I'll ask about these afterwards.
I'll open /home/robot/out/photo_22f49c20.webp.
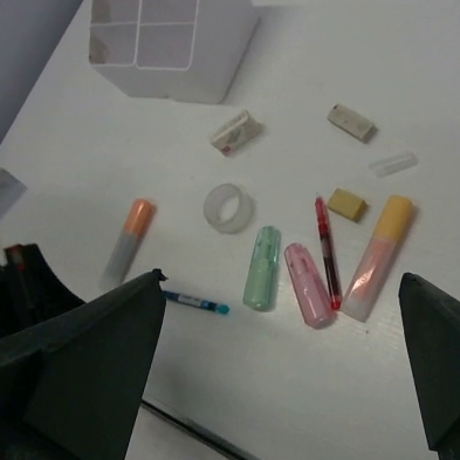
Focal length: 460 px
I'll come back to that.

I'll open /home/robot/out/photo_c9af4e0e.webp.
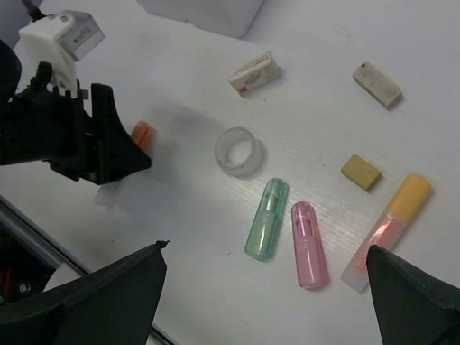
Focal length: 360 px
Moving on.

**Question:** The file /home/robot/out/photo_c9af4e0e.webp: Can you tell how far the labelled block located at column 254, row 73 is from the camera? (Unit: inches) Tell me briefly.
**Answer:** About 15.3 in.

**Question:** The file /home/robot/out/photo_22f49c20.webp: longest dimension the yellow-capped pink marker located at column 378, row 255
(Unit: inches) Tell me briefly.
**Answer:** About 4.6 in, I think.

